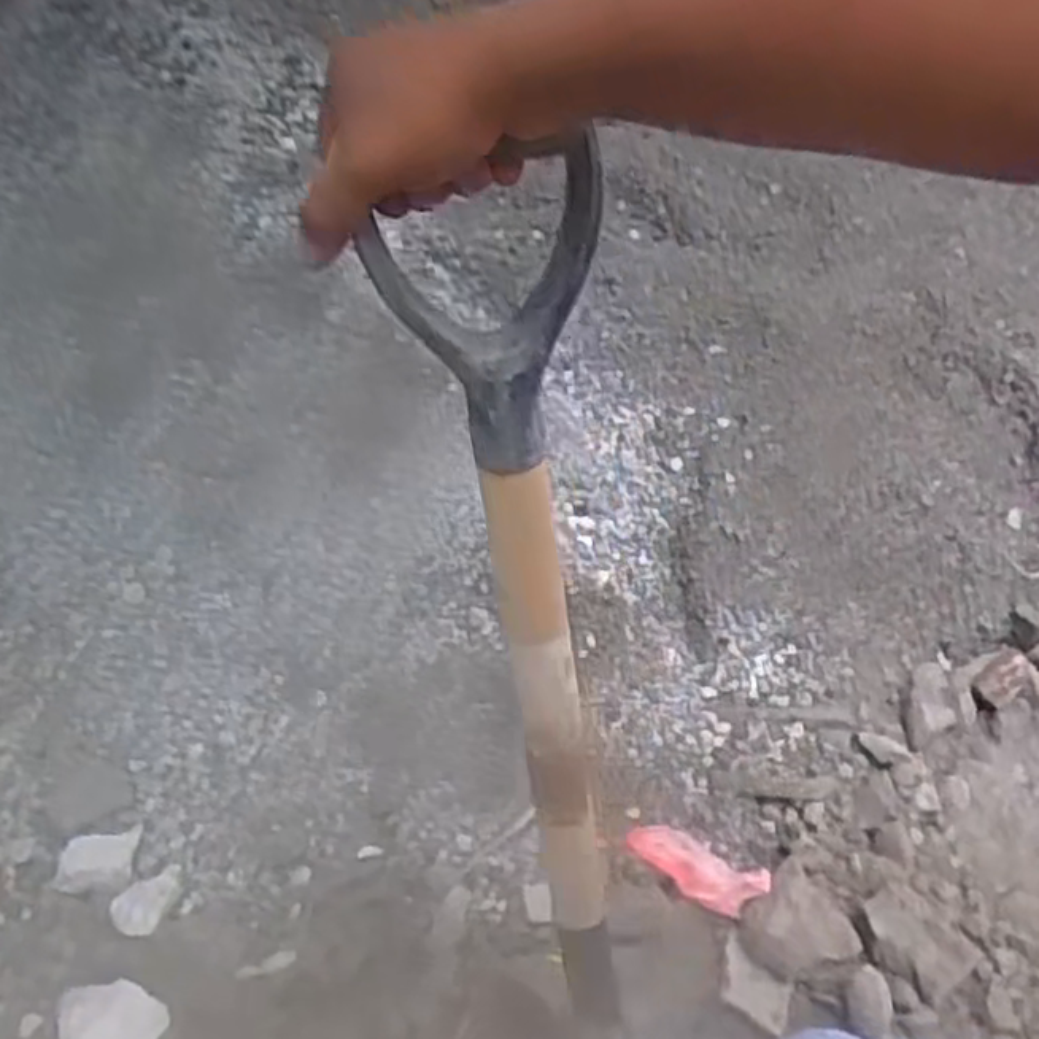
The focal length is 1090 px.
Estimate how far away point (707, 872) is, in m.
1.230
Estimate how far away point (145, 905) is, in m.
0.981
